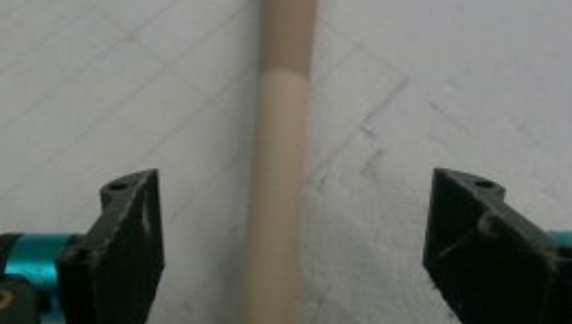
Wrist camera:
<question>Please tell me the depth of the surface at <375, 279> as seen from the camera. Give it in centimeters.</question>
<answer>12.4 centimeters.</answer>
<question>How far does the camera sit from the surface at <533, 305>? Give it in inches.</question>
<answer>2.7 inches.</answer>
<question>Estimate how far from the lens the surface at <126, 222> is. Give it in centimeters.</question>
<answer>7.6 centimeters.</answer>
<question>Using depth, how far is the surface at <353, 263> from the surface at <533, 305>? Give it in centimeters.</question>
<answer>5.9 centimeters.</answer>
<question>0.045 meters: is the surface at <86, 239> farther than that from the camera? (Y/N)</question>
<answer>Y.</answer>
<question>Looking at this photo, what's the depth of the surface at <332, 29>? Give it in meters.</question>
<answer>0.163 meters.</answer>
